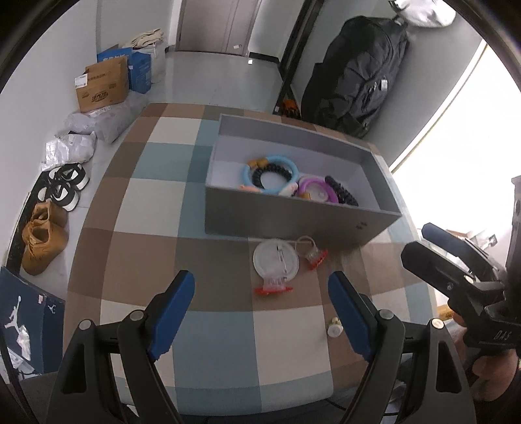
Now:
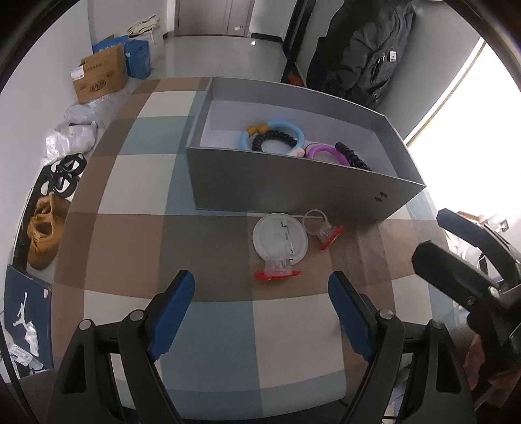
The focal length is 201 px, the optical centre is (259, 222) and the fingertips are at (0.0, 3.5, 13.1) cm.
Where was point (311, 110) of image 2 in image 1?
[304, 147]
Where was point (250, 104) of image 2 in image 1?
[251, 140]
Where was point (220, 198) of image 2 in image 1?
[227, 226]
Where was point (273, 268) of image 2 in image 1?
[271, 284]
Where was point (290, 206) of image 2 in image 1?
[285, 234]
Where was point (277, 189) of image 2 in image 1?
[275, 221]
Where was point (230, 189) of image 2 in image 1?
[236, 219]
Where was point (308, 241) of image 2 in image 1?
[299, 262]
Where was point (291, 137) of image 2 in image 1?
[287, 171]
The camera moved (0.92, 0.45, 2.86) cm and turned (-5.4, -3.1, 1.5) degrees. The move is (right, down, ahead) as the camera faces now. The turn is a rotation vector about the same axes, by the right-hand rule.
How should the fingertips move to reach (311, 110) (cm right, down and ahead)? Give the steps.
Same point in image 1: (304, 147)
Lens distortion: too large to triangulate
Depth ~ 17.0 cm
Right of the camera ~ 5.0 cm
Down from the camera ~ -11.0 cm
Offset = (right, down, depth) - fingertips = (5.0, -11.0, 17.0) - (0.0, 3.5, 13.1) = (5.0, -14.5, 3.9) cm
Between the fingers? no
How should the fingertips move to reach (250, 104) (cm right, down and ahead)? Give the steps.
Same point in image 1: (251, 140)
Lens distortion: too large to triangulate
Depth ~ 16.3 cm
Right of the camera ~ -0.9 cm
Down from the camera ~ -10.9 cm
Offset = (right, down, depth) - fingertips = (-0.9, -10.9, 16.3) - (0.0, 3.5, 13.1) = (-0.9, -14.4, 3.2) cm
Between the fingers? no
